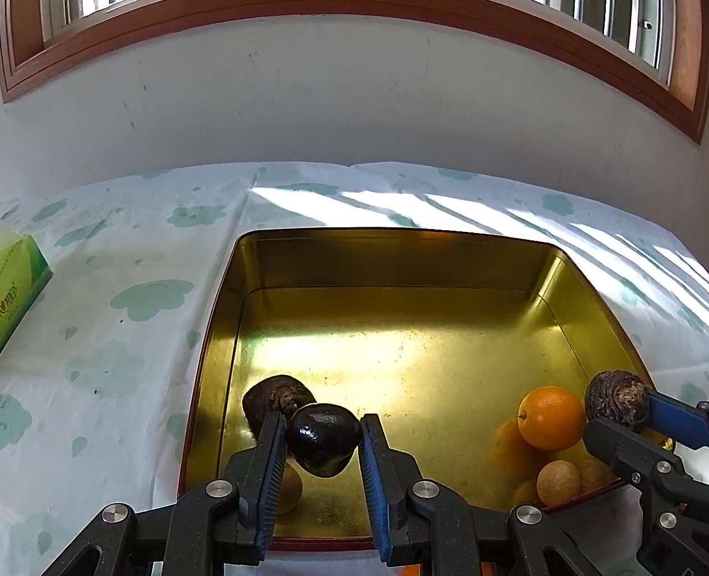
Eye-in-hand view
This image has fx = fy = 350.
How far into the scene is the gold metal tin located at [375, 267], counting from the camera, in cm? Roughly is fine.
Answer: Depth: 24 cm.
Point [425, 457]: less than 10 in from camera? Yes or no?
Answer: yes
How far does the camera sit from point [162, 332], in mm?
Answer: 203 mm, roughly.
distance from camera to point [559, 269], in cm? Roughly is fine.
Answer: Maybe 23 cm.
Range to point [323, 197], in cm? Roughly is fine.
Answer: Close to 36 cm.
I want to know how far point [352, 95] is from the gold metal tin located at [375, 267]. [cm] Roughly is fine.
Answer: I get 39 cm.
